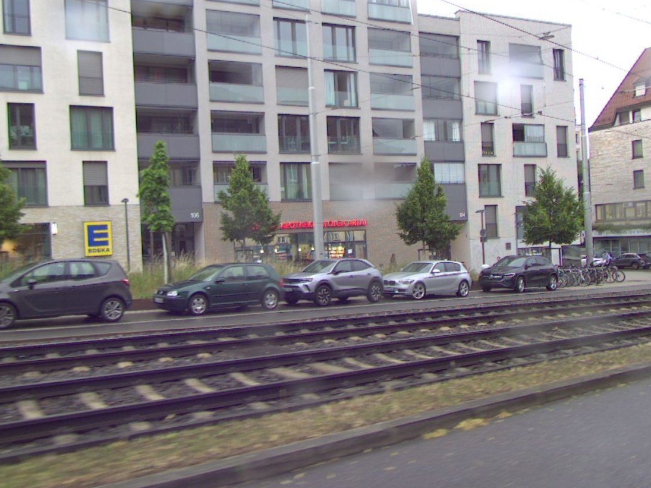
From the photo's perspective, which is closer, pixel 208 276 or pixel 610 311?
pixel 610 311

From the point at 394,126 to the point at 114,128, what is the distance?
66.4ft

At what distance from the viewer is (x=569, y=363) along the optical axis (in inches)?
303

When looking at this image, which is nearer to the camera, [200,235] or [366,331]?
[366,331]

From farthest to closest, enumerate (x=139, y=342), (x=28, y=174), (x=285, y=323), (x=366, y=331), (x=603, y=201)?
(x=603, y=201)
(x=28, y=174)
(x=285, y=323)
(x=366, y=331)
(x=139, y=342)

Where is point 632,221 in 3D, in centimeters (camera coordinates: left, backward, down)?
(-3254, -6729, -236)

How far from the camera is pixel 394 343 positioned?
9.69m

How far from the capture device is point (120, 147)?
101 feet

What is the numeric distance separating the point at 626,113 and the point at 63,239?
2473 inches

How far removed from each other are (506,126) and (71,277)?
1498 inches

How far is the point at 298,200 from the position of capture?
36.5 meters

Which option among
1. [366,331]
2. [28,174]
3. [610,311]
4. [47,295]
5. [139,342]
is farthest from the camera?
[28,174]

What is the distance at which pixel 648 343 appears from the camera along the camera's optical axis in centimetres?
931

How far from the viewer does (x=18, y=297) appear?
13.0 m

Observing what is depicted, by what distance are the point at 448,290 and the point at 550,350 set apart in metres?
15.7

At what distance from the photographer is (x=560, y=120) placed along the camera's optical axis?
47887mm

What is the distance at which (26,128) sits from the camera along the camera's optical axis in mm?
28766

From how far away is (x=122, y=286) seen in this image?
14.8m

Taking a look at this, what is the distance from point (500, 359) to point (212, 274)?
9.85 metres

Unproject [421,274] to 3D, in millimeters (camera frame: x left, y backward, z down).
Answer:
(-3573, -22935, 1128)

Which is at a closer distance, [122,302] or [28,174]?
[122,302]

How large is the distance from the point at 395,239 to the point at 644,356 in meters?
32.0

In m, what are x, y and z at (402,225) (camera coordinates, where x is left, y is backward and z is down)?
(-4.05, -32.30, -0.96)
